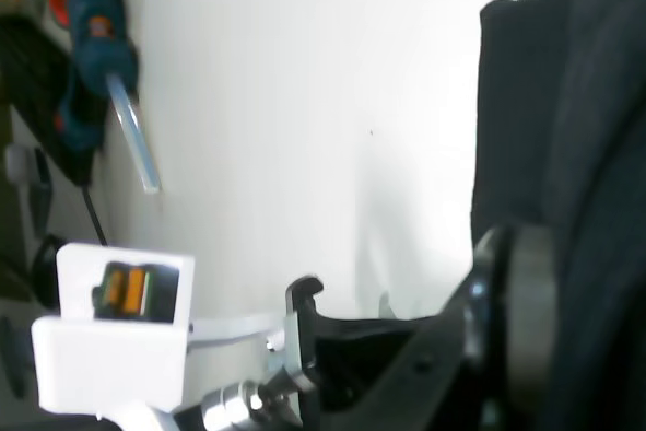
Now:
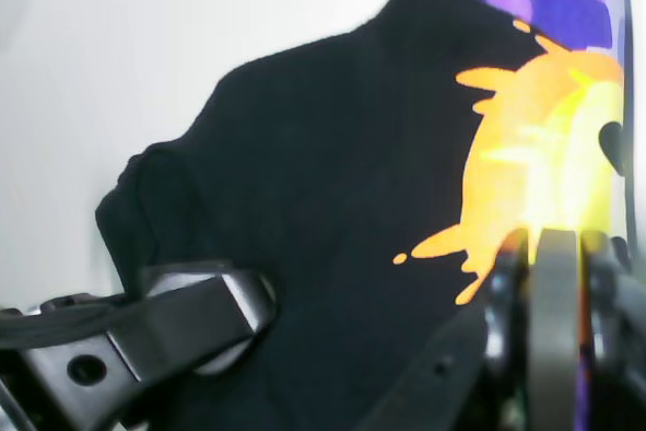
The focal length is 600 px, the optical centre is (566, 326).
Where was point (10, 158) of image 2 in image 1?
[238, 64]
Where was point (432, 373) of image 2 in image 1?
on the gripper
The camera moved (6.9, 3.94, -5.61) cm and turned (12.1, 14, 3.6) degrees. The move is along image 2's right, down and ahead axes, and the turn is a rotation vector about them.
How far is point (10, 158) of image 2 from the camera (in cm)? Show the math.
Same point in image 1: (238, 64)
Lens distortion: too large to triangulate
Estimated depth ≈ 40.0 cm
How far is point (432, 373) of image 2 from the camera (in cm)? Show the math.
Same point in image 1: it moves with the camera, so can't triangulate
Estimated depth ≈ 8.5 cm
